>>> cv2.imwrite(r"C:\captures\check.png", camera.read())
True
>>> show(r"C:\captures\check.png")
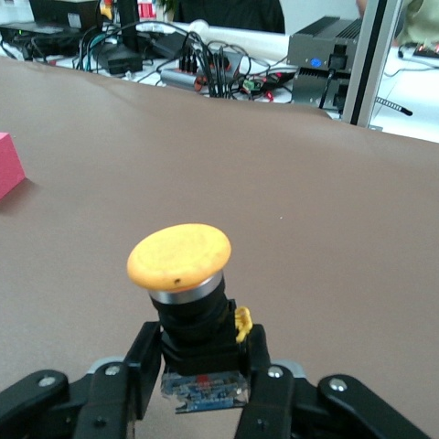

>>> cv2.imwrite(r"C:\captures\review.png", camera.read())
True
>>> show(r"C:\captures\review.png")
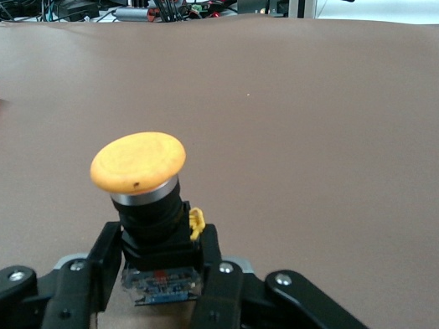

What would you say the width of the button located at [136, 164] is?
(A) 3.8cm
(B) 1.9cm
(A) 3.8cm
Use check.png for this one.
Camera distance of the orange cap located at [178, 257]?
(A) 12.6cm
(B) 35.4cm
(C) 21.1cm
(A) 12.6cm
